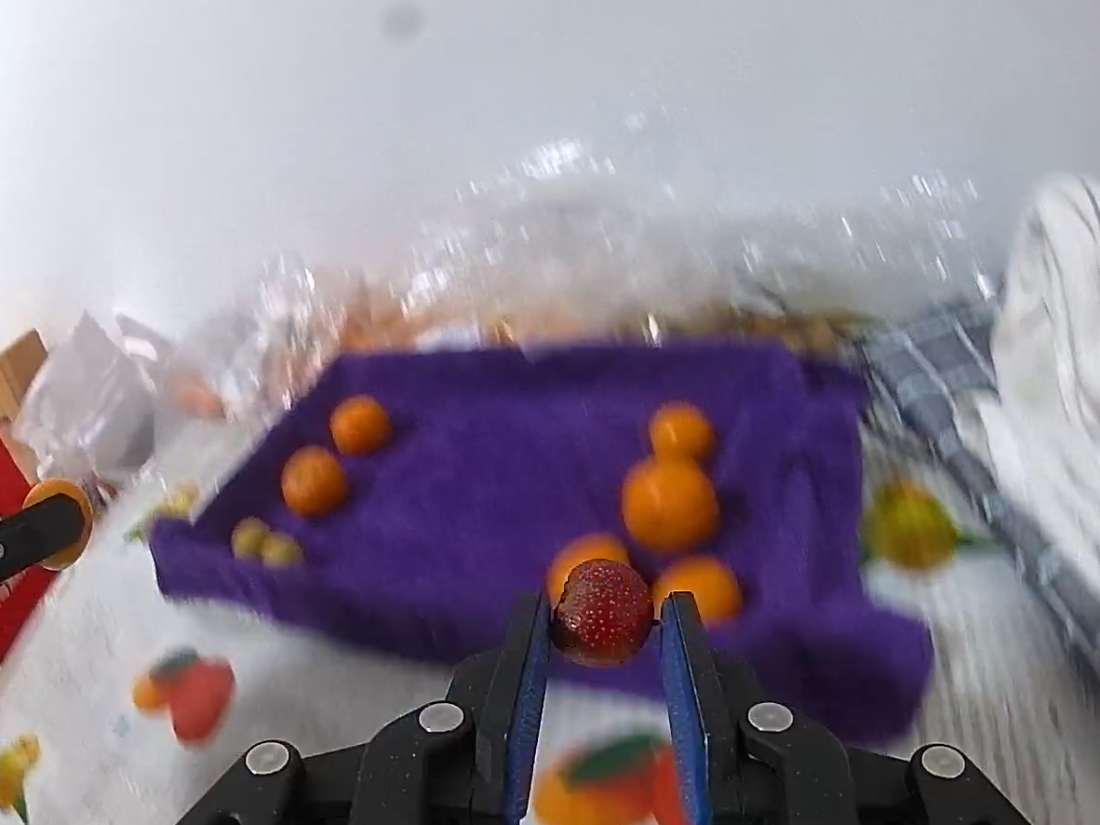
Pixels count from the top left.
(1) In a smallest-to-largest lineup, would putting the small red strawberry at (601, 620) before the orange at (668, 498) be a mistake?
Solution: No
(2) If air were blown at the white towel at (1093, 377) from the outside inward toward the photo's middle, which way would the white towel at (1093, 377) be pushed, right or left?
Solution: Left
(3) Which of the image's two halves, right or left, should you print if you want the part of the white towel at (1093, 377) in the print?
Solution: Right
